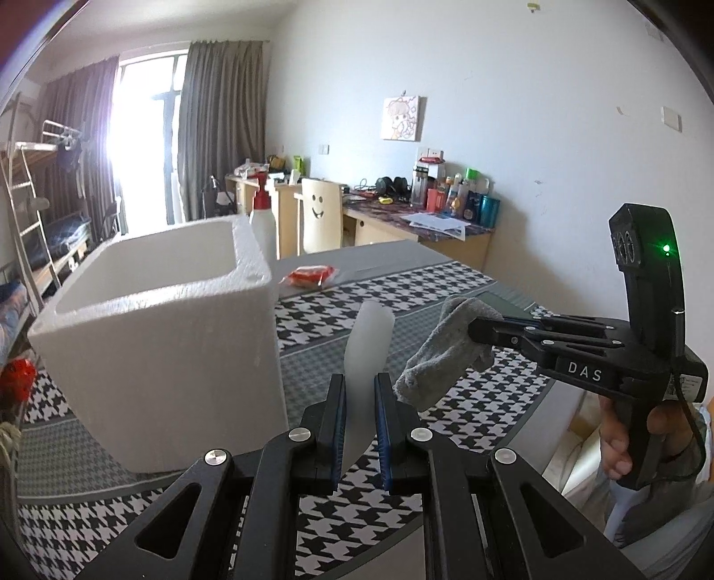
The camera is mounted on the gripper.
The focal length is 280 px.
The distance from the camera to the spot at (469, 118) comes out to 41.5 inches.
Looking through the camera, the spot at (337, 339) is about 14.3 inches away.
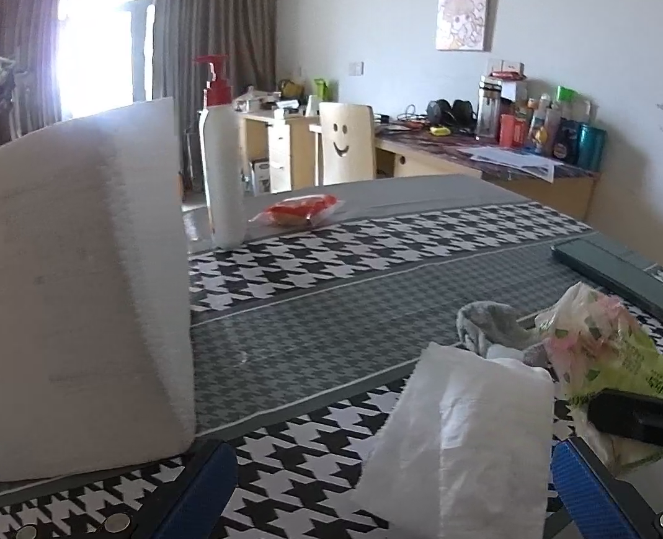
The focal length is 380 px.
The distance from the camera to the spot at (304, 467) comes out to 6.5 inches.
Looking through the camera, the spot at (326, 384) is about 8.5 inches away.
